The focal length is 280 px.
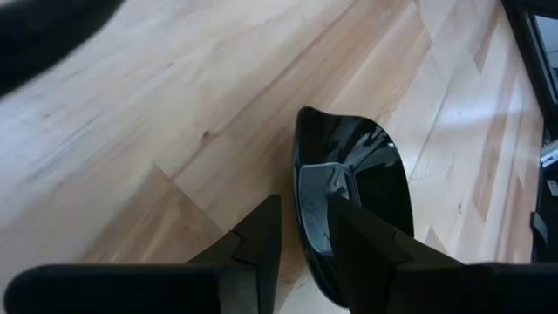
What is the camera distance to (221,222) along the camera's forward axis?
0.116 metres

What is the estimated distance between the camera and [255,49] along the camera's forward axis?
137 millimetres

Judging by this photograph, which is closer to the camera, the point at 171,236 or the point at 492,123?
the point at 171,236

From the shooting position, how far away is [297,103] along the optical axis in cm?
15.0

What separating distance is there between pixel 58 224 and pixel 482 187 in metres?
0.351

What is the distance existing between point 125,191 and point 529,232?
0.490 meters

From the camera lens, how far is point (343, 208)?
92 millimetres

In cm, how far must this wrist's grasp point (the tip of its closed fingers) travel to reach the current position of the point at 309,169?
2.8

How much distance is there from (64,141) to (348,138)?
11.6 centimetres

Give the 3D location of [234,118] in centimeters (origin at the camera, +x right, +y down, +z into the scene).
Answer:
(-2.0, -1.8, 12.6)

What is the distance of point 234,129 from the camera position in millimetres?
125

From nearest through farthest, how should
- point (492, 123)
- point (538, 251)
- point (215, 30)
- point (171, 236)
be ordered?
1. point (171, 236)
2. point (215, 30)
3. point (492, 123)
4. point (538, 251)

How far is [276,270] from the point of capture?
87 mm

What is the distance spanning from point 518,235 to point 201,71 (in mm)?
421

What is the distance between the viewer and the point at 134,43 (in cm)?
10.4

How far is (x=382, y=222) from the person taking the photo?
0.080 meters

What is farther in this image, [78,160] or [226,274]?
[78,160]

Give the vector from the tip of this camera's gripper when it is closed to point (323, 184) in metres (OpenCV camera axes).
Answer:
(0.010, -0.007, 0.027)

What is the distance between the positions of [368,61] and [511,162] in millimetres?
306

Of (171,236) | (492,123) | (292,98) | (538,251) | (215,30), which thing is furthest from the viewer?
(538,251)

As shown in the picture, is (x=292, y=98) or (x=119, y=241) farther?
(x=292, y=98)

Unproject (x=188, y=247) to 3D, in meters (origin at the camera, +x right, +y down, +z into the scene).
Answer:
(-0.035, 0.033, 0.107)

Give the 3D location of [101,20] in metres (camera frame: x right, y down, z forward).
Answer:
(-0.063, -0.049, 0.098)

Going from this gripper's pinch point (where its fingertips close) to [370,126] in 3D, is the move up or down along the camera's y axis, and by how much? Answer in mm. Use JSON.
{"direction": "up", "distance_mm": 36}

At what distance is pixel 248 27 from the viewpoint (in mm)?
137

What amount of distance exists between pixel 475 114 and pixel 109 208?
35.4cm

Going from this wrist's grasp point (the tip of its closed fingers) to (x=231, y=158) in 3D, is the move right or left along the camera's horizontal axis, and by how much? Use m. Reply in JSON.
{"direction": "left", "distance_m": 0.031}
